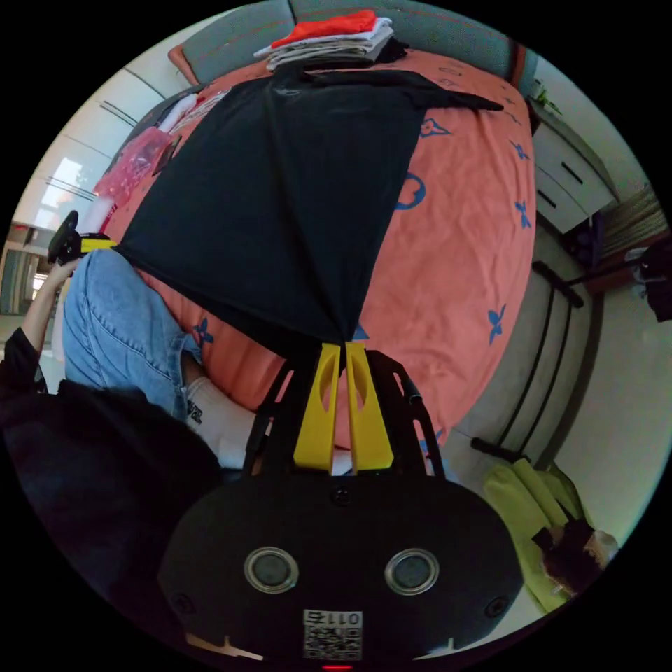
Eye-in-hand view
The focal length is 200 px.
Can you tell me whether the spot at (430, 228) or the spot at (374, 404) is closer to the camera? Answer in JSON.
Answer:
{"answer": "spot at (374, 404)"}
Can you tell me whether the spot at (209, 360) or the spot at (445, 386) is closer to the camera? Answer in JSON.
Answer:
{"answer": "spot at (445, 386)"}
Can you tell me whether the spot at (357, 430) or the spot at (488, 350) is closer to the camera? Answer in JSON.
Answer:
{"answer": "spot at (357, 430)"}
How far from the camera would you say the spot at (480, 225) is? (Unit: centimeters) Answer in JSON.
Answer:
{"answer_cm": 16}
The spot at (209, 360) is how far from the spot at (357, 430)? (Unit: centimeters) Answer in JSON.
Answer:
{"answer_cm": 26}
